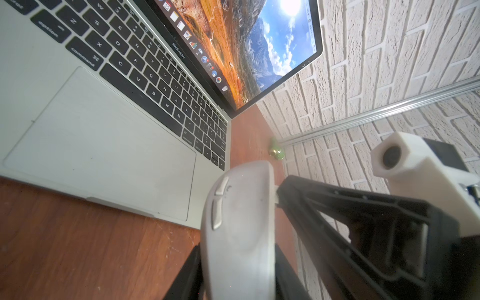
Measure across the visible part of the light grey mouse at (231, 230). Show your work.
Physical size ≈ 3.3 cm
Opposite edges: (200, 230), (274, 230)
Size in the image = 274 - 200 = 74 px
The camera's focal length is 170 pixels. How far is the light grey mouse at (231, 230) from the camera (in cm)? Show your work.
Distance = focal length * physical size / size in the image = 170 * 3.3 / 74 = 7.6 cm
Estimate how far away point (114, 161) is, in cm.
14.2
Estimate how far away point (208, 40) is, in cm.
25.6
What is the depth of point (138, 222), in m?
0.151
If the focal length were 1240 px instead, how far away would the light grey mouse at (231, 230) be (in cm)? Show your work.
Distance = focal length * physical size / size in the image = 1240 * 3.3 / 74 = 55.3 cm
